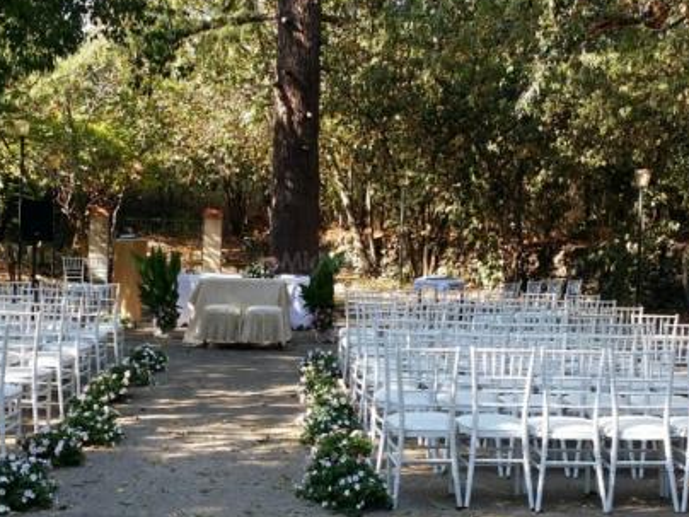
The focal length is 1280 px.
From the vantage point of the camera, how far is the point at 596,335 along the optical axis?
9.01 metres

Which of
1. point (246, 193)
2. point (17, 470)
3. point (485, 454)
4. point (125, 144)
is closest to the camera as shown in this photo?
point (17, 470)

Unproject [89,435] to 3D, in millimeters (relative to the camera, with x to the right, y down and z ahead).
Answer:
(-1791, 1246, 8955)

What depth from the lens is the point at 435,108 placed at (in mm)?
23036

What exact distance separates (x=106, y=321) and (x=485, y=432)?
7159 mm

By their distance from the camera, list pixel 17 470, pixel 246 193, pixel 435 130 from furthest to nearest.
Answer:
pixel 246 193, pixel 435 130, pixel 17 470

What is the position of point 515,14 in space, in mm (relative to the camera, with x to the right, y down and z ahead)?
(1774, -2526, 13309)

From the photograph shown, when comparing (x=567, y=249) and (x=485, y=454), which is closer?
(x=485, y=454)

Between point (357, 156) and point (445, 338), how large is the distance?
17.7 m

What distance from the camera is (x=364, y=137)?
2564 cm

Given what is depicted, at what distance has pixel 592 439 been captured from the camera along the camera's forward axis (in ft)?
24.0

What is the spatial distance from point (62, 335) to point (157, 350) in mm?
3800

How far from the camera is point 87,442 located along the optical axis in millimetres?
8939

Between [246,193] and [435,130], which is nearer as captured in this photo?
[435,130]

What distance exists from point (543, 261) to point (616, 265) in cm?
280

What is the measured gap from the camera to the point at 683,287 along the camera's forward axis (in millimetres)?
22936

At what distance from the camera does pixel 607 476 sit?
8.15 m

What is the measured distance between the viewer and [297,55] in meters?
19.9

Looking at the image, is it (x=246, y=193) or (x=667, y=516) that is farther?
(x=246, y=193)

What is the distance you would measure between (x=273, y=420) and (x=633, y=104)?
41.5 feet

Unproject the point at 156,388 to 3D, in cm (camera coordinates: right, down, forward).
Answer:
(-179, 123, 1210)

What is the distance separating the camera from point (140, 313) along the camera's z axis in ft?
62.1

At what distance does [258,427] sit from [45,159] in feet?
60.7
